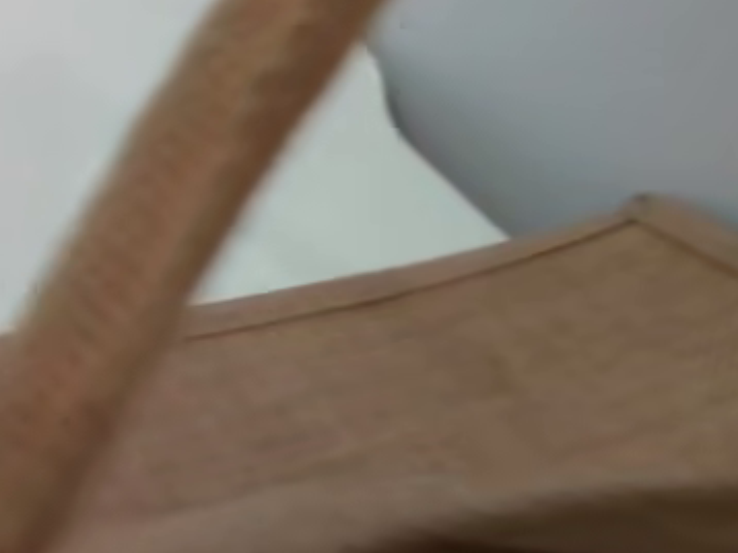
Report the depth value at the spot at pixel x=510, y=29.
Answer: 46.1 centimeters.
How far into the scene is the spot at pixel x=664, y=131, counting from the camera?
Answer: 41.9 centimeters.
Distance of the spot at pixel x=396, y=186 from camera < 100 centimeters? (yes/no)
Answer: Yes.
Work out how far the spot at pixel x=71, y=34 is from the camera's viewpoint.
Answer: 47.2 centimeters.
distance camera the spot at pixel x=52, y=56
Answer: 45.9 centimeters.
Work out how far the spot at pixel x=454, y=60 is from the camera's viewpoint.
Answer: 48.9 centimeters.
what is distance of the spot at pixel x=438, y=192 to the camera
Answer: 44.7 centimeters.
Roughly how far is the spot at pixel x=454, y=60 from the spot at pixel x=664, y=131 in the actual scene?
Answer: 10.1 centimeters.
